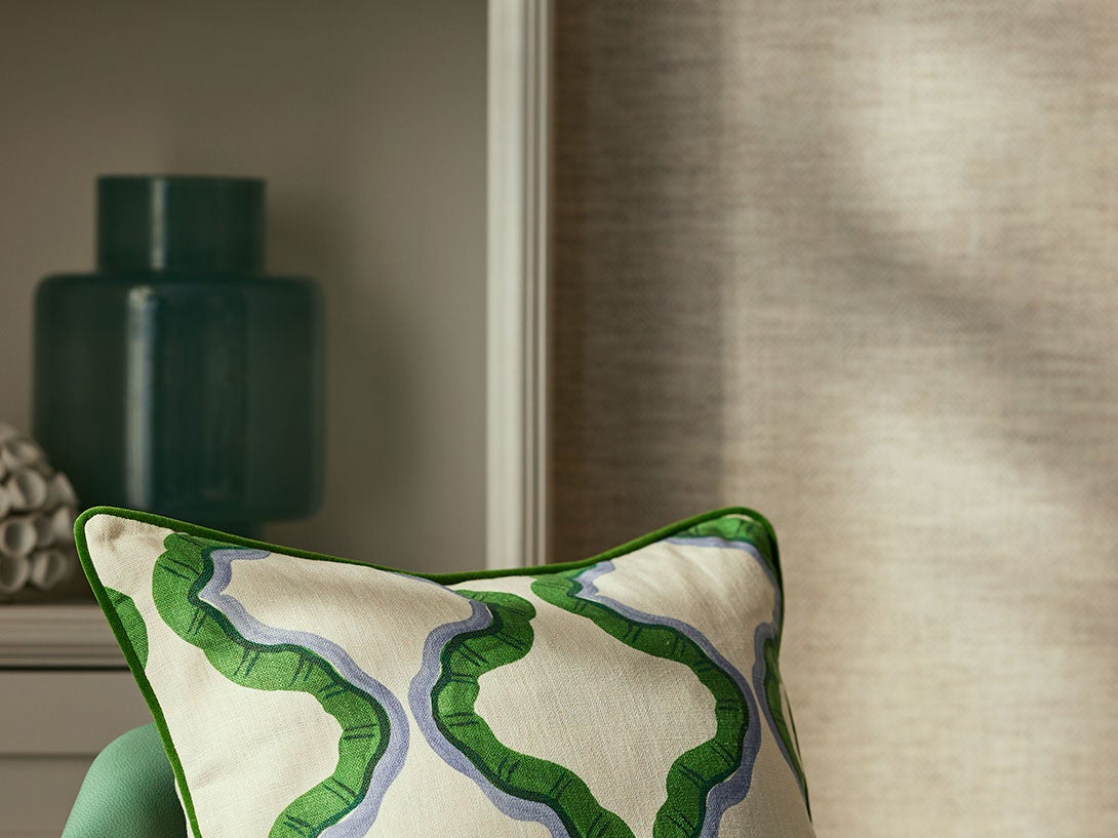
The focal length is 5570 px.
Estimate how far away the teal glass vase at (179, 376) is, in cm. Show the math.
Endpoints: (184, 174), (184, 520)
Physical span ≈ 27.0 cm
Span in the image = 520 - 174 = 346 px
Depth = focal length * physical span / span in the image = 5570 * 27.0 / 346 = 434.7 cm
